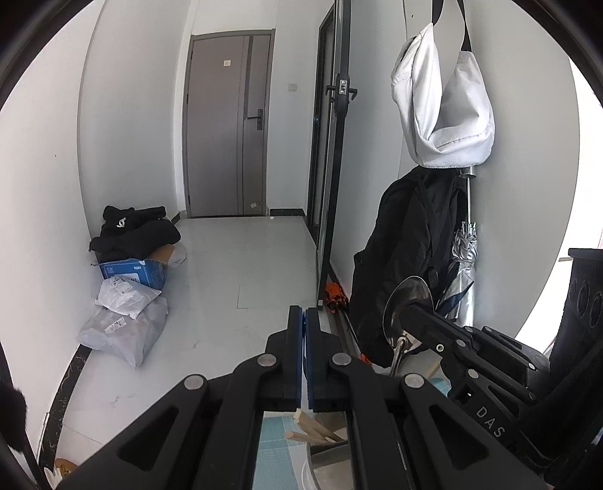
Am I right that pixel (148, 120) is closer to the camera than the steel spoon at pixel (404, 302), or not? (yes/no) no
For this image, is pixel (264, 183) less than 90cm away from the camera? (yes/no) no
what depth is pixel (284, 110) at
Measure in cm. 186.5cm from the camera.
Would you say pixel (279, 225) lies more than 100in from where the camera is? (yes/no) no
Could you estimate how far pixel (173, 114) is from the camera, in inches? The depth is 64.8in.
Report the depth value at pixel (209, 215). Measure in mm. Close to 2280mm.
